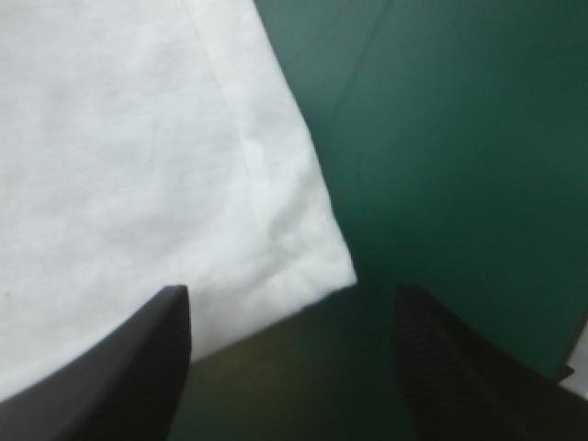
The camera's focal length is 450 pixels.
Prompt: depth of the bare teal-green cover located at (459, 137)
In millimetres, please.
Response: 131 millimetres

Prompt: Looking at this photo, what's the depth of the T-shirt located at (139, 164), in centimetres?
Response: 13.1 centimetres

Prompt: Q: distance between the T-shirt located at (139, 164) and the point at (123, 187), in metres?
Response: 0.008 metres

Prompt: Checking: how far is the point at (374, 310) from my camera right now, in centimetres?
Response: 13.9 centimetres

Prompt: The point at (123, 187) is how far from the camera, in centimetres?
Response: 13.1 centimetres

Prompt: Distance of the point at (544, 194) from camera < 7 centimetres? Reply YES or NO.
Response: NO

